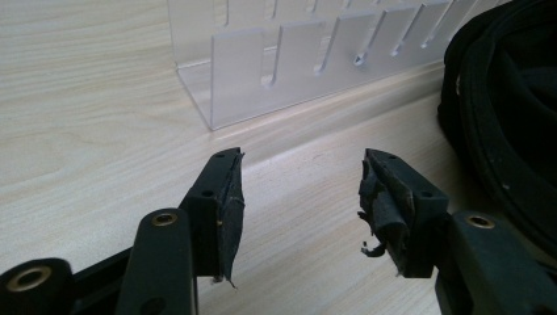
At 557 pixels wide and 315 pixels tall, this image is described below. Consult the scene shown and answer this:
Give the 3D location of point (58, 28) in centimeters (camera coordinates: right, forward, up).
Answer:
(-16.7, 21.4, 9.8)

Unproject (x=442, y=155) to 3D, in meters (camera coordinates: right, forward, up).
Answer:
(0.123, 0.213, 0.002)

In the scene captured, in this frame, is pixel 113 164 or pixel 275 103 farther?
pixel 275 103

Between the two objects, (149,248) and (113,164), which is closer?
(149,248)

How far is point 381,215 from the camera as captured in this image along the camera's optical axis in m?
0.085

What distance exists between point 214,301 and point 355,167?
0.117 m

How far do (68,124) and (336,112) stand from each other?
0.177m

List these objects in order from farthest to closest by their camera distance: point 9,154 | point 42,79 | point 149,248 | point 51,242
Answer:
point 42,79 → point 9,154 → point 51,242 → point 149,248

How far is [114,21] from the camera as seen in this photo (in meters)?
0.231

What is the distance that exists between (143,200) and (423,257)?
0.133 m

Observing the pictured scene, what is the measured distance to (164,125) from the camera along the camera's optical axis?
0.594 feet

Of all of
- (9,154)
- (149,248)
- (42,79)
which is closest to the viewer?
(149,248)

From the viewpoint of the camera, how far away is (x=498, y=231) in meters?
0.063

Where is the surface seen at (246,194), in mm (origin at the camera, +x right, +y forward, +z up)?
(-19, 164, -21)

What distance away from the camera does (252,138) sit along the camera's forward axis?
0.188m

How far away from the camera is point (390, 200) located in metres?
0.086

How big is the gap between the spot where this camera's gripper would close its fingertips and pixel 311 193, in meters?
0.062

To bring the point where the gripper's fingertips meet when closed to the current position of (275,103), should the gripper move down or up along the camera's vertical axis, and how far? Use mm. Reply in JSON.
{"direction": "up", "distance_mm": 45}

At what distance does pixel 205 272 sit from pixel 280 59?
12.4 centimetres

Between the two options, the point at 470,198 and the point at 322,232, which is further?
the point at 470,198

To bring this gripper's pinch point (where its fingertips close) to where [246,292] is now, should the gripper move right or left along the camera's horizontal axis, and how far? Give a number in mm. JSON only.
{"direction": "left", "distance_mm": 25}

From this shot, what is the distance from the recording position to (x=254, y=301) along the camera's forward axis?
0.436 feet

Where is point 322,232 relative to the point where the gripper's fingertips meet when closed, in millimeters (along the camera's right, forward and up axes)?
(15, 46, -35)

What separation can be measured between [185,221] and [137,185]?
0.333 feet

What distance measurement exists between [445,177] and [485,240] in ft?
0.521

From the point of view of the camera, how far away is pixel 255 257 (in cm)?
14.4

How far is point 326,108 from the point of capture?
0.715 feet
